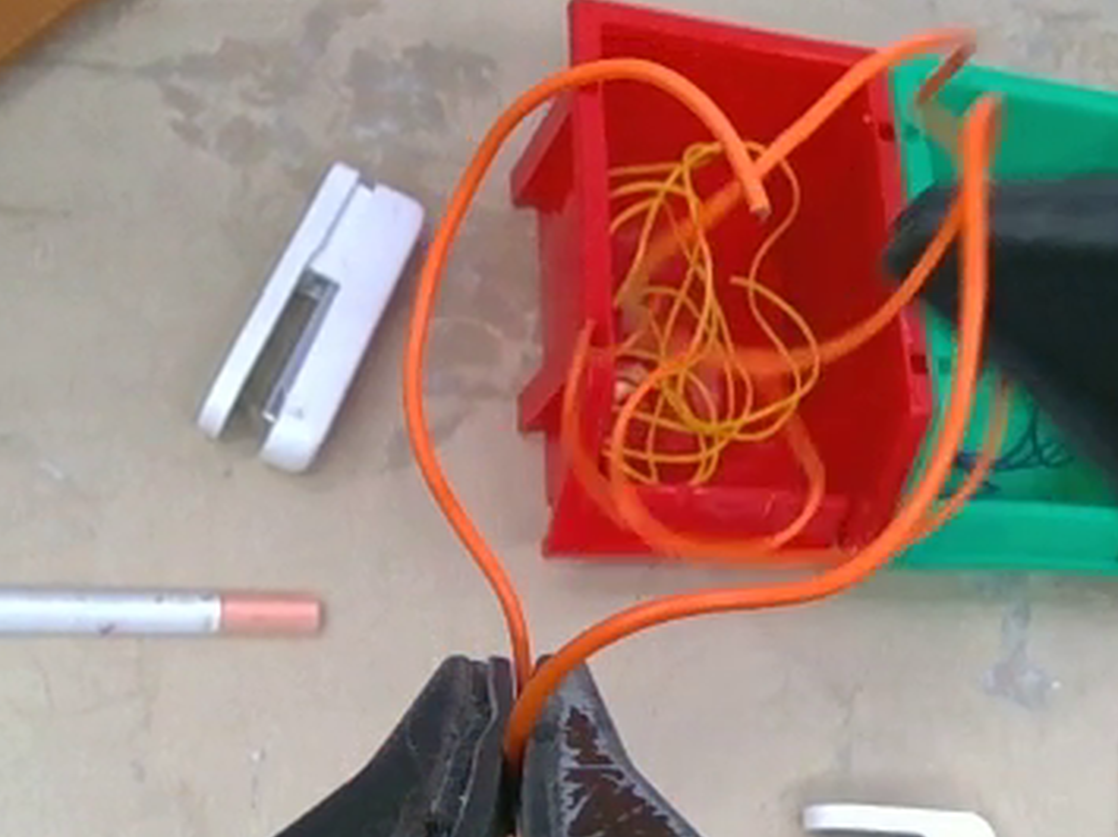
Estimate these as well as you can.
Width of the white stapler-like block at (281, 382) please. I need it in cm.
around 4 centimeters

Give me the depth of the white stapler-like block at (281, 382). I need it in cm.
around 43 centimeters

